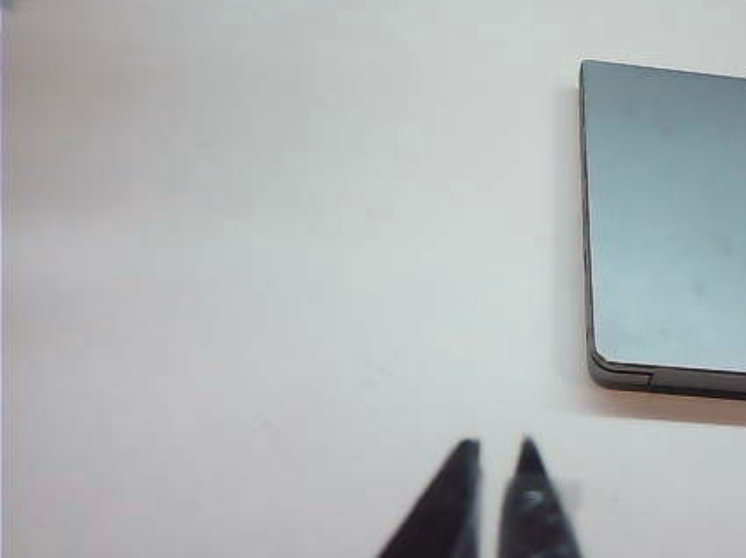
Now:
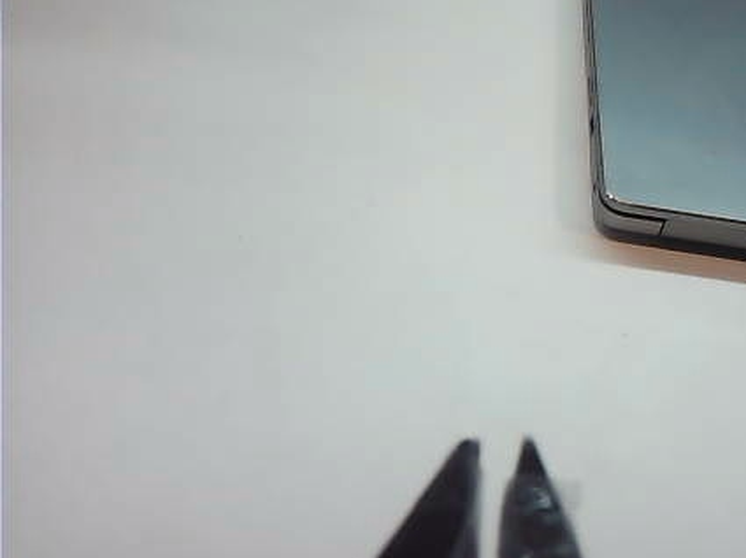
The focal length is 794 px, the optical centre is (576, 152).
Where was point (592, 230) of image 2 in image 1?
[587, 381]
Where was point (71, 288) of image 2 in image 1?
[120, 497]
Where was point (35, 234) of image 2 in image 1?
[85, 440]
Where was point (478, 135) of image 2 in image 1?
[478, 279]
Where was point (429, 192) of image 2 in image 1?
[433, 352]
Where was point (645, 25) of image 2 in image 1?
[636, 136]
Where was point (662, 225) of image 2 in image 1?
[650, 377]
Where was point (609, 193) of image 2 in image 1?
[599, 351]
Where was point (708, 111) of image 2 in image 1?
[695, 238]
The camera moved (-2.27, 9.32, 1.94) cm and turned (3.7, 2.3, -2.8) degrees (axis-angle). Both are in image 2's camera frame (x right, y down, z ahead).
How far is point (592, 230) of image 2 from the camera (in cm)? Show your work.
Match in image 1: (587, 381)
Lens distortion: small
Corrected for the turn = (587, 381) rotated by (-3.7, -2.3, 2.8) degrees = (542, 437)
Shift in y = 437 - 230 = 207 px
Pixels from centre = 437 - 152 = 285 px
Depth = (focal length · move down - pixels from centre · move ahead) / shift = (794 · 9.32 - 285 · 1.94) / 207 = (7400.08 - 552.9) / 207 = 6847.18 / 207 = 33.1 cm
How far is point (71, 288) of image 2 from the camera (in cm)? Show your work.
Match in image 1: (120, 497)
Lens distortion: small
Corrected for the turn = (120, 497) rotated by (-3.7, -2.3, 2.8) degrees = (43, 544)
Shift in y = 544 - 288 = 256 px
Pixels from centre = 544 - 152 = 392 px
Depth = (focal length · move down - pixels from centre · move ahead) / shift = (794 · 9.32 - 392 · 1.94) / 256 = (7400.08 - 760.48) / 256 = 6639.6 / 256 = 25.9 cm
